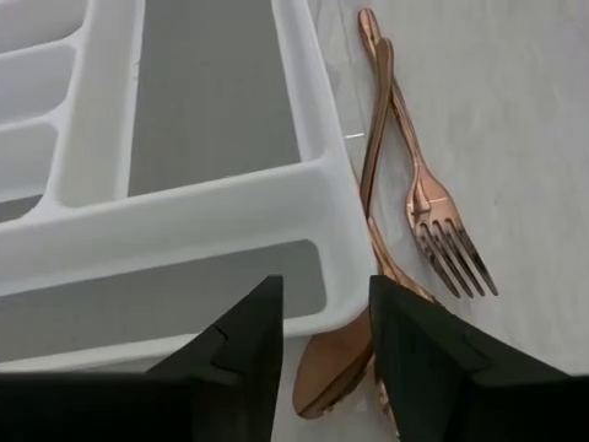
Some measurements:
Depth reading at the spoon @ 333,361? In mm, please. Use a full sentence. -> The distance from the camera to the spoon @ 333,361 is 134 mm.
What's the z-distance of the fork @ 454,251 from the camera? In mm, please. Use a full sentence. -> As far as I can tell, the fork @ 454,251 is 173 mm from the camera.
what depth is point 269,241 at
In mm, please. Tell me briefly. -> The range from the camera to point 269,241 is 183 mm.
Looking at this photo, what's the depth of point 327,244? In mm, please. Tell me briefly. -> Point 327,244 lies at roughly 177 mm from the camera.
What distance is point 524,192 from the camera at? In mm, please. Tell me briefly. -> In camera coordinates, point 524,192 has a depth of 184 mm.
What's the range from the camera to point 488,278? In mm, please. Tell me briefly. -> Point 488,278 is at a depth of 163 mm.
